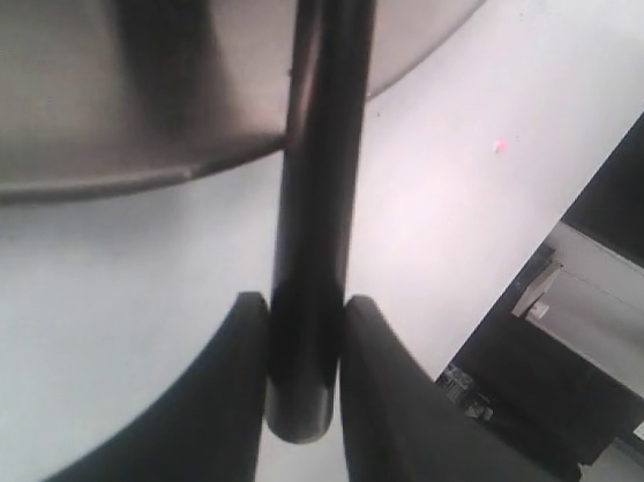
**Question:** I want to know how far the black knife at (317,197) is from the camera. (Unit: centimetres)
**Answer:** 10.5 centimetres.

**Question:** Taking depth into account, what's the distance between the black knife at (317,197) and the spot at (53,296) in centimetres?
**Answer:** 6.0 centimetres.

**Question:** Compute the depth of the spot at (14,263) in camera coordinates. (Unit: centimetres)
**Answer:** 10.7 centimetres.

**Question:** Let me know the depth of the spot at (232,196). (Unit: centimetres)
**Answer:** 14.5 centimetres.

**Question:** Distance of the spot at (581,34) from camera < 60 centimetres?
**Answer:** Yes.

